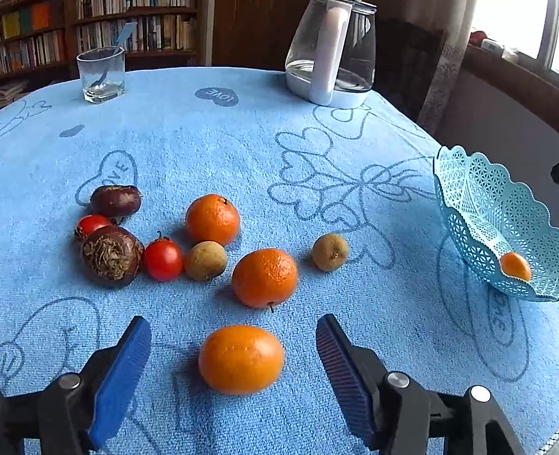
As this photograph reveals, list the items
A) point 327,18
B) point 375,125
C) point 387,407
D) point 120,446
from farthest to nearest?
point 375,125, point 327,18, point 120,446, point 387,407

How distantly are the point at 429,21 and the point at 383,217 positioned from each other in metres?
1.102

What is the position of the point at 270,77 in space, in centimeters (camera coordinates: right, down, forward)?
(-0.8, -27.3, 50.9)

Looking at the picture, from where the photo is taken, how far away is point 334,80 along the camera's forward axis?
0.402m

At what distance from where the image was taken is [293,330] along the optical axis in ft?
0.595

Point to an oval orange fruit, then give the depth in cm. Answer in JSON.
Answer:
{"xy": [242, 360], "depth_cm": 11.6}

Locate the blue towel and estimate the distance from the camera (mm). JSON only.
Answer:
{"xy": [336, 192], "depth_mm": 289}

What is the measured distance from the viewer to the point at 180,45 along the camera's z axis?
4.724 ft

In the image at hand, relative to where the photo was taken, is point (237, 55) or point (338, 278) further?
point (237, 55)

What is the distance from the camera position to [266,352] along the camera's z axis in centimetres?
12.1

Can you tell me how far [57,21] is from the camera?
3.730 ft

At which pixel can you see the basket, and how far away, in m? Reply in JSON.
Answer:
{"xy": [484, 206], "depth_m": 0.325}

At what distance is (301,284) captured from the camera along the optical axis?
207mm

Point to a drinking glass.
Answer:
(101, 75)

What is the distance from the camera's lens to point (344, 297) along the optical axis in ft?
0.675

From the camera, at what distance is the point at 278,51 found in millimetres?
1673

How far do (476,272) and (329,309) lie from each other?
6.40 inches

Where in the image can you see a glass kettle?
[331,53]

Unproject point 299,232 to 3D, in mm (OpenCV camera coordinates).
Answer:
(16, 4, 243)

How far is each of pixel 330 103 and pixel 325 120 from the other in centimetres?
7.5

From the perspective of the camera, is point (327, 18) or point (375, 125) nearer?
point (327, 18)

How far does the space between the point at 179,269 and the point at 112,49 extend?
39.2 cm
